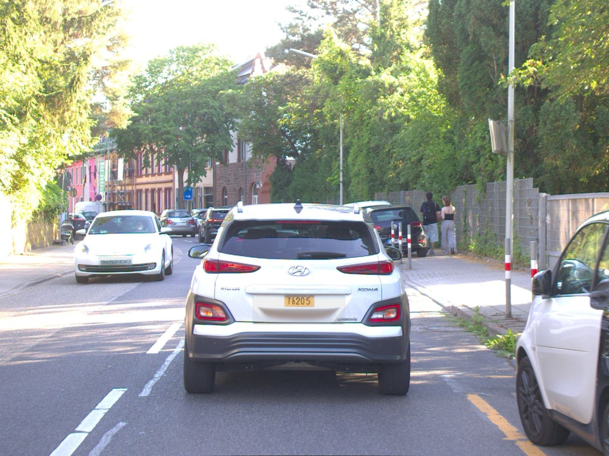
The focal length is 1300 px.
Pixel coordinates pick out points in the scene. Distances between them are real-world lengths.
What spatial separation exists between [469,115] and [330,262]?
29887 mm

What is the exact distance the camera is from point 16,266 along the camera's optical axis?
32398 millimetres

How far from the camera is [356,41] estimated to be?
61530 mm

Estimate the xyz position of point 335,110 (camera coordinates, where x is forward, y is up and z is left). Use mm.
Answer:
(67918, 6074, -1622)

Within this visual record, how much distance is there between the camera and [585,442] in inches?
295

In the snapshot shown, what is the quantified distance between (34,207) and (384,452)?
34.8 m

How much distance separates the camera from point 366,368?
9.64 m

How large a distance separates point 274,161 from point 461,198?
135ft

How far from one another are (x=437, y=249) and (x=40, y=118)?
11363 mm

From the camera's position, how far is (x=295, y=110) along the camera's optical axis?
6972cm

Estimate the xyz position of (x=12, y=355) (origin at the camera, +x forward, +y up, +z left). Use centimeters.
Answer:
(1387, -135, 311)

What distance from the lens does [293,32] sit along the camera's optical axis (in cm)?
6660

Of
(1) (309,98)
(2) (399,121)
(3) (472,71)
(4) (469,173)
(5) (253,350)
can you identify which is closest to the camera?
(5) (253,350)

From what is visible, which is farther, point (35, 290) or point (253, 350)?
point (35, 290)

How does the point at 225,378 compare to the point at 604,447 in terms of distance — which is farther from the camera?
the point at 225,378

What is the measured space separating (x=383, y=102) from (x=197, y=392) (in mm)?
41912

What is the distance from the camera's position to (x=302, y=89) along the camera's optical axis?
6783 centimetres

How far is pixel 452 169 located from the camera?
38.9m

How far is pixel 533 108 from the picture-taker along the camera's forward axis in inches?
1179

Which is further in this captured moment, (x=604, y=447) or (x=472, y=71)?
(x=472, y=71)

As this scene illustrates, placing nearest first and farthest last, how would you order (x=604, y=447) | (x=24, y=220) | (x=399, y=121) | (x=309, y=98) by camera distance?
1. (x=604, y=447)
2. (x=24, y=220)
3. (x=399, y=121)
4. (x=309, y=98)

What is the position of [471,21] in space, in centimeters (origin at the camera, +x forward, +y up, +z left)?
(3251, 512, -417)

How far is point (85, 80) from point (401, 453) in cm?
2902
